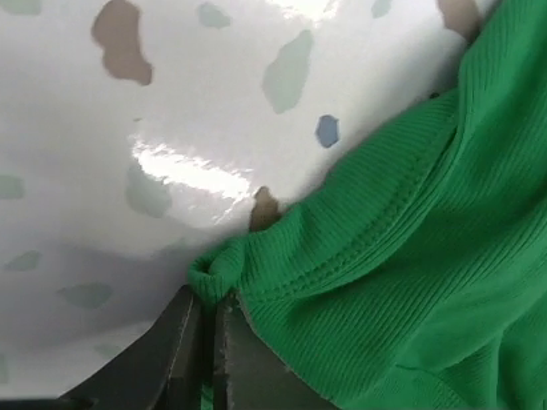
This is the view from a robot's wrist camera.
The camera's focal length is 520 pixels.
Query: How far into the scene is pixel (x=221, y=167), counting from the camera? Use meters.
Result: 0.137 meters or so.
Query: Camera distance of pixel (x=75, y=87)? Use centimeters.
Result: 11.3 centimeters or so.
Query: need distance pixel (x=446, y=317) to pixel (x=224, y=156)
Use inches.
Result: Around 3.4 inches.
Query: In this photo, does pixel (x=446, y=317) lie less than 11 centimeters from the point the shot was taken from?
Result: No
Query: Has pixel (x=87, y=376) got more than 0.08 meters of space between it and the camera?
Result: Yes
